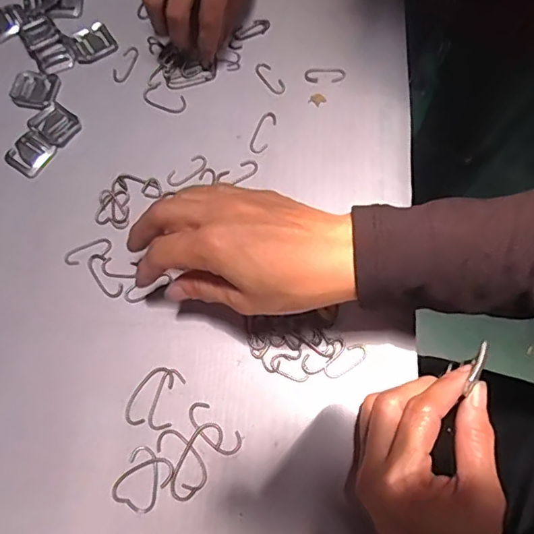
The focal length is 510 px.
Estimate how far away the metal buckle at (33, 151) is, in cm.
38.8
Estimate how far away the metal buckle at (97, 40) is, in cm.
41.8
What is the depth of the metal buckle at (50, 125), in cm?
39.2
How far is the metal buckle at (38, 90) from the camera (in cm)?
40.3
